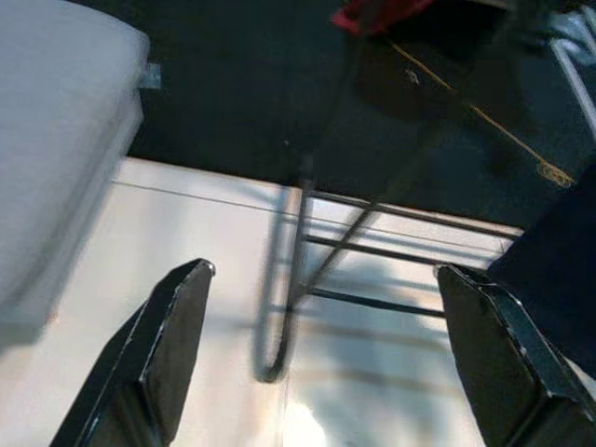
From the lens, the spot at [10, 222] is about 37.6 cm away.
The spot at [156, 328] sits 7.5 cm from the camera.
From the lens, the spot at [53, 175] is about 42.1 cm away.
